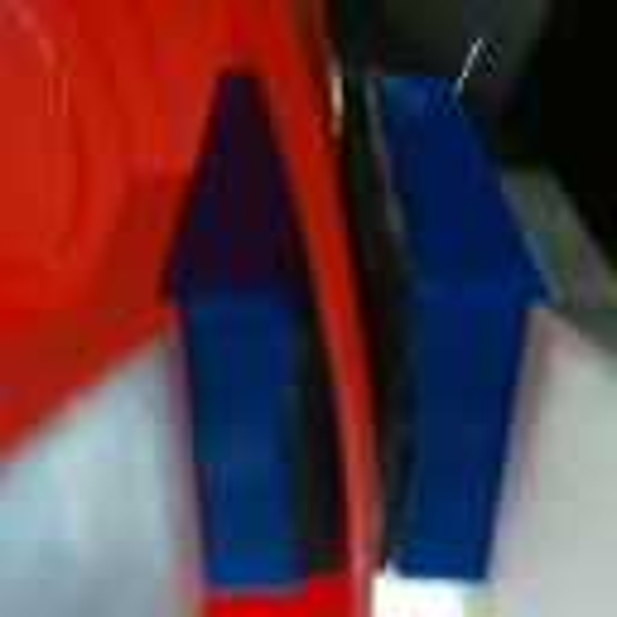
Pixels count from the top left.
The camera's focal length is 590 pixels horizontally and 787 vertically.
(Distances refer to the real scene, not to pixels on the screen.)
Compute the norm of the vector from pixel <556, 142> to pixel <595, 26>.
approximately 2.1 inches

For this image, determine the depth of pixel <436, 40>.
approximately 13.4 inches

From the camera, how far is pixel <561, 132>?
approximately 13.8 inches

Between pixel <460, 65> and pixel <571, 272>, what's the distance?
approximately 4.7 inches

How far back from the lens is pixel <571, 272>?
approximately 10.8 inches

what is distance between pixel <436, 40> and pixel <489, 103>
approximately 1.7 inches

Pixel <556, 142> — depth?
approximately 13.9 inches

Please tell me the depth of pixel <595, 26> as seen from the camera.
approximately 13.6 inches

